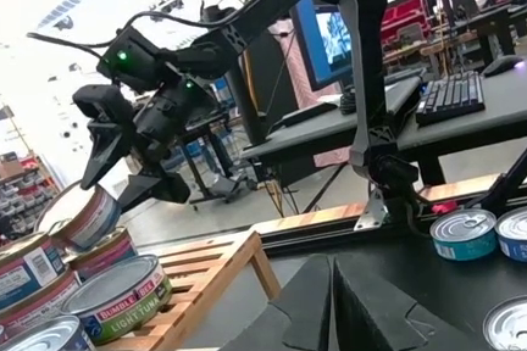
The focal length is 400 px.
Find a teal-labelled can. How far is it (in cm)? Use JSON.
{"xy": [464, 229], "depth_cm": 52.9}
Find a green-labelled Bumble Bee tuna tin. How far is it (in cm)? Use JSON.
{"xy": [122, 296], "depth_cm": 30.3}
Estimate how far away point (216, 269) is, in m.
0.36
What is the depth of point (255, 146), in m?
1.15
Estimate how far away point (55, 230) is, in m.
0.40
